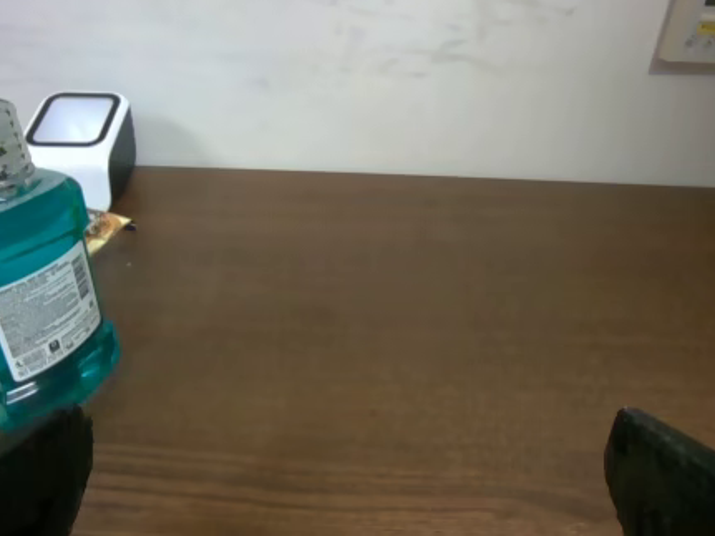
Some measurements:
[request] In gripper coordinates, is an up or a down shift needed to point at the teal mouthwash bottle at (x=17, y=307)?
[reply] down
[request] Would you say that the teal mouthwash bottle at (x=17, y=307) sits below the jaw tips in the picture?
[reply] no
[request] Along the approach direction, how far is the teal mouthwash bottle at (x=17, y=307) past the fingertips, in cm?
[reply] about 14.9 cm
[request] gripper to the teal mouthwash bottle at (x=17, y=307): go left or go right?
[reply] left
